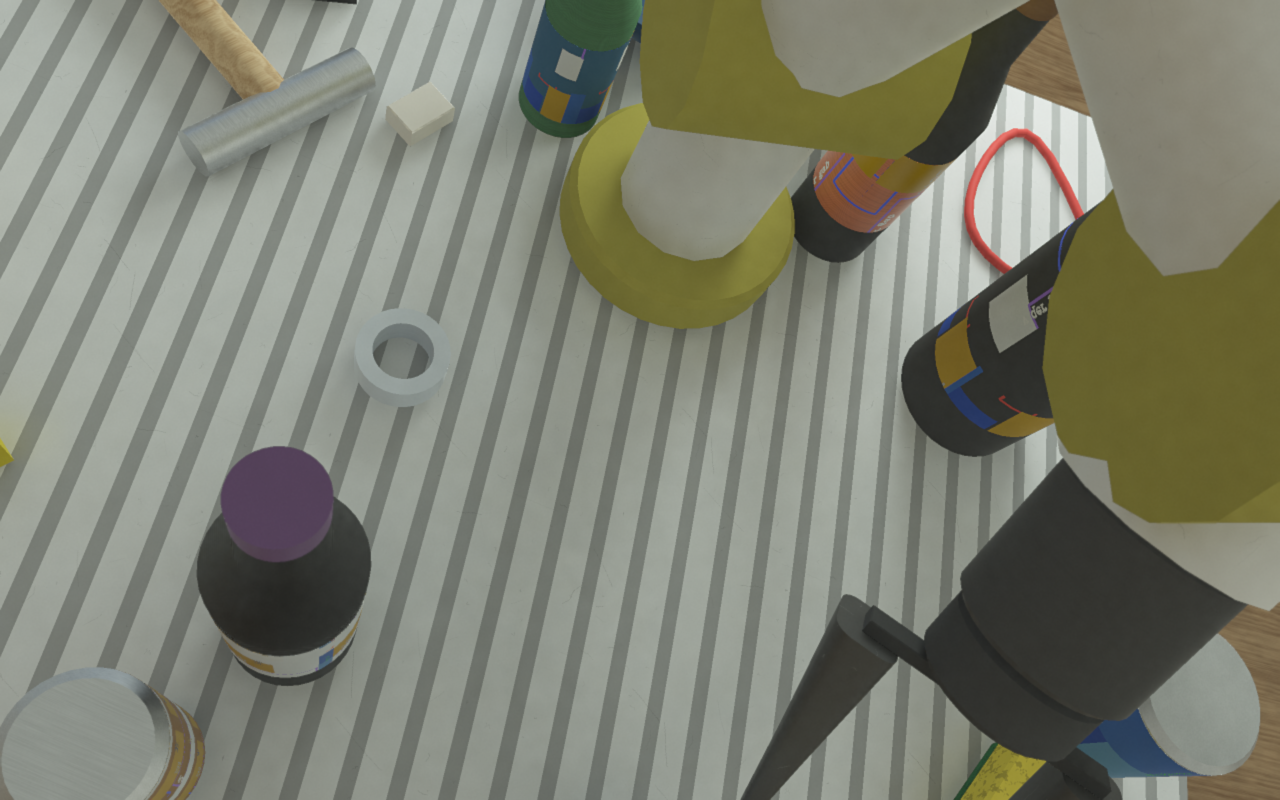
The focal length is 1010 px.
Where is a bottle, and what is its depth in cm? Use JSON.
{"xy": [284, 568], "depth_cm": 30.6}
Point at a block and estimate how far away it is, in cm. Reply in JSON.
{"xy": [419, 113], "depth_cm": 59.5}
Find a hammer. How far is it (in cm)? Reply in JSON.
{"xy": [259, 89], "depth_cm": 56.0}
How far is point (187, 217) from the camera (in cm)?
54.8
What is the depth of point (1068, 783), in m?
0.364
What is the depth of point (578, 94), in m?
0.596
